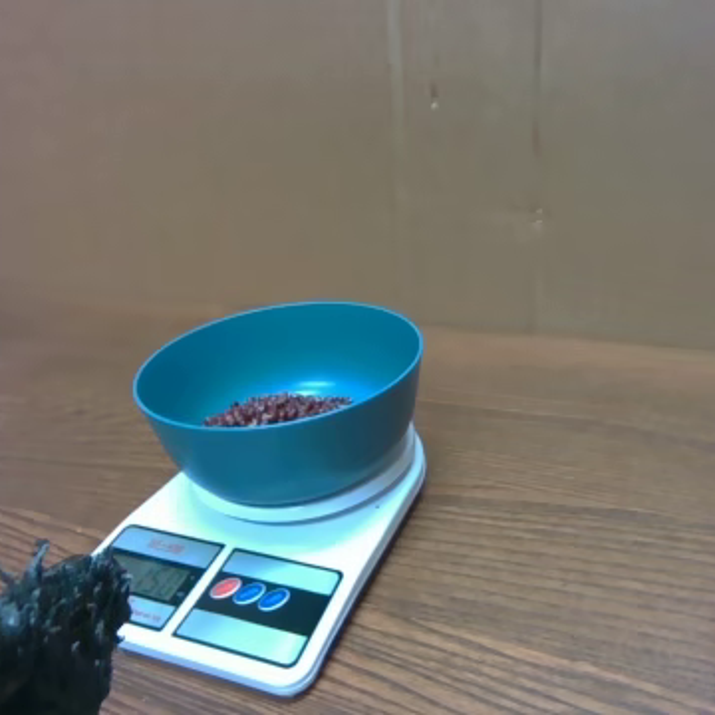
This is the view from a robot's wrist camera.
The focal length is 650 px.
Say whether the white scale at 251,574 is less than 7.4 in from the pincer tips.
no
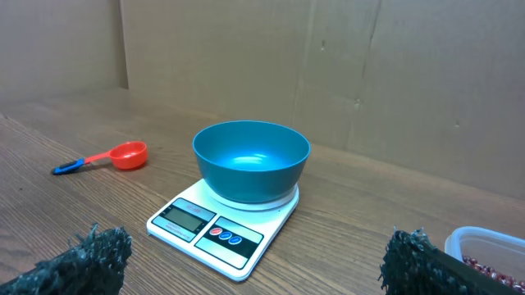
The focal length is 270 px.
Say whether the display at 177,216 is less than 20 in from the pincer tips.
yes
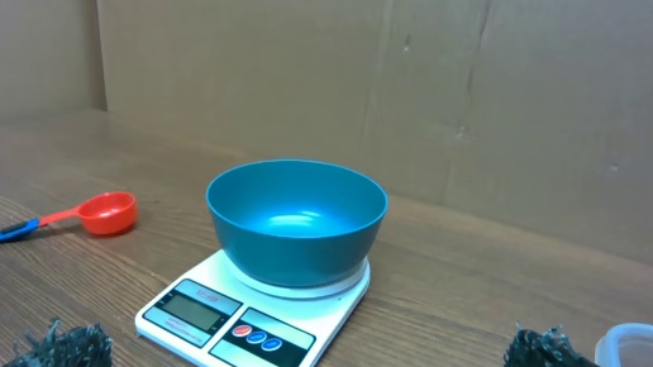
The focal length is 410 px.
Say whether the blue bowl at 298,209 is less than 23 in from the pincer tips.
yes
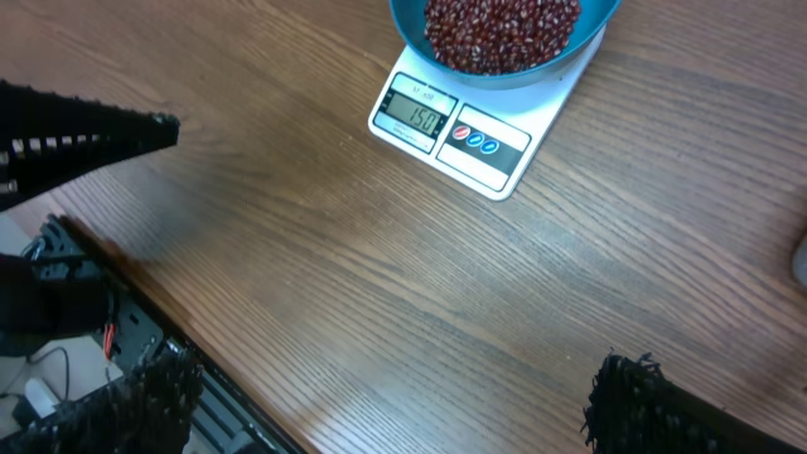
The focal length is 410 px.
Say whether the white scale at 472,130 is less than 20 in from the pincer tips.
yes
